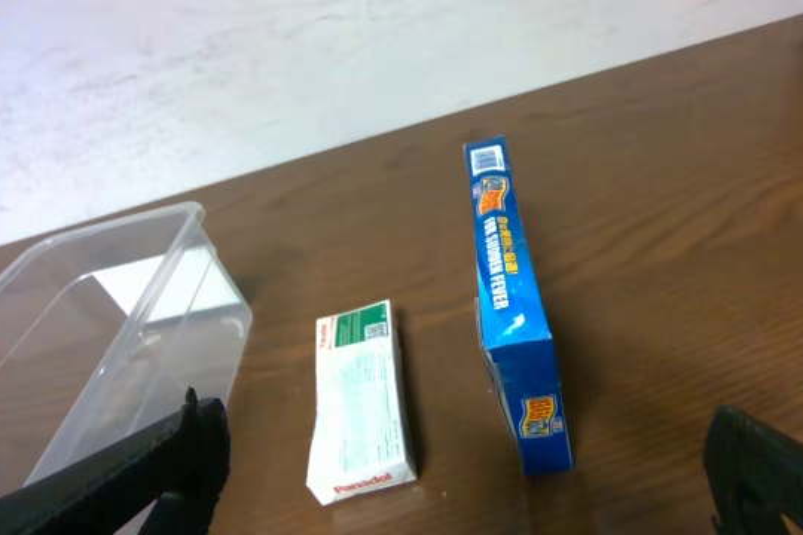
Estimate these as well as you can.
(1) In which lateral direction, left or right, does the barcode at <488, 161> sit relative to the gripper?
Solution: The answer is right.
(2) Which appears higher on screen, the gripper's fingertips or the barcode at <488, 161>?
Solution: In the image, the barcode at <488, 161> appears higher than the gripper's fingertips.
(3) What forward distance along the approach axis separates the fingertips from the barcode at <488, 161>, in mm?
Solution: About 204 mm, forward only.
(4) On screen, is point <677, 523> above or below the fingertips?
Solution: Point <677, 523> appears below the fingertips in the image.
